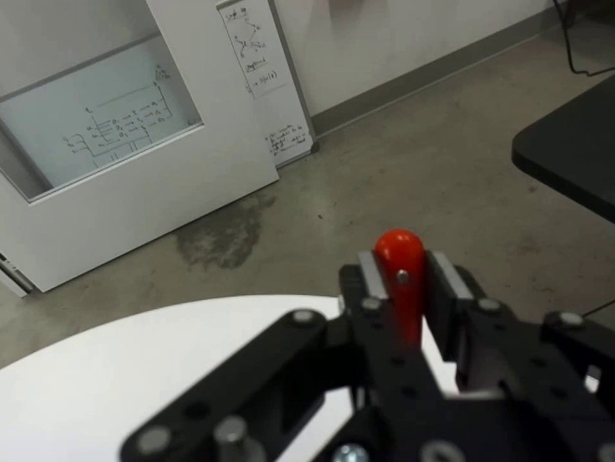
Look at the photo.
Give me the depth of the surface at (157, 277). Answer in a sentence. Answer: The distance from the camera to the surface at (157, 277) comes out to 1.60 metres.
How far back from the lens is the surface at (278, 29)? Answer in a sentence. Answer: The picture puts the surface at (278, 29) at a depth of 1.56 metres.
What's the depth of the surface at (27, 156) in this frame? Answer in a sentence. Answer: By my estimate, the surface at (27, 156) is 1.50 metres from the camera.
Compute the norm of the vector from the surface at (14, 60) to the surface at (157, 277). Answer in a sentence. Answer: In the real scene, the surface at (14, 60) and the surface at (157, 277) are separated by 0.76 metres, point to point.
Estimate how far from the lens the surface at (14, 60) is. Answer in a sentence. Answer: The distance from the camera to the surface at (14, 60) is 1.34 metres.
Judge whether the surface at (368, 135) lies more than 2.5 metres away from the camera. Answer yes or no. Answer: no
